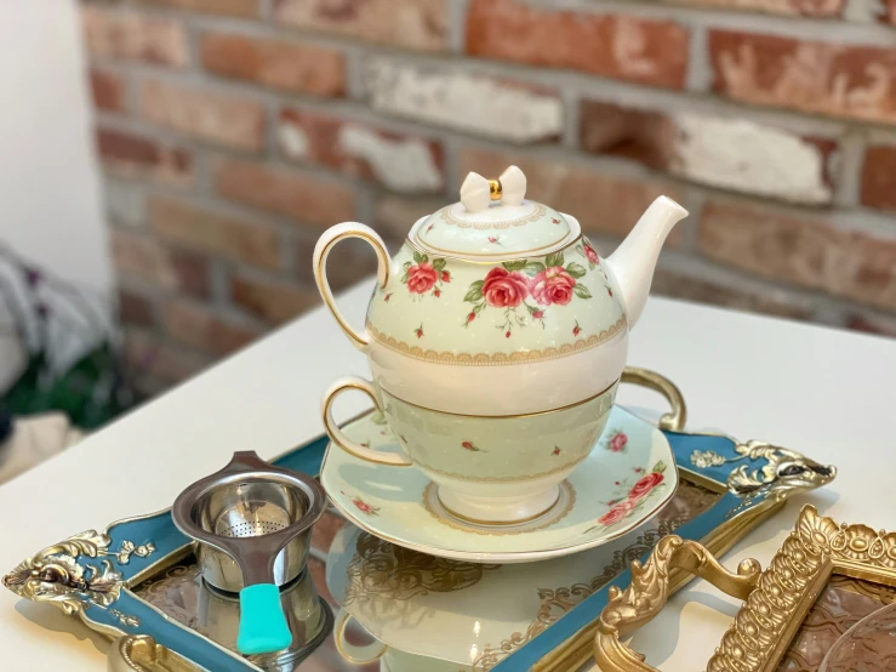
true length of the red brick located at [715, 149]	19.3cm.
the saucer located at [555, 533] longest dimension	16.0cm.
the teapot located at [495, 341] width across	14.6cm.
longest side of the teapot lid located at [494, 222]	7.4cm.
lens-to-metal tea strainer located at [251, 539] distance	69.7cm.
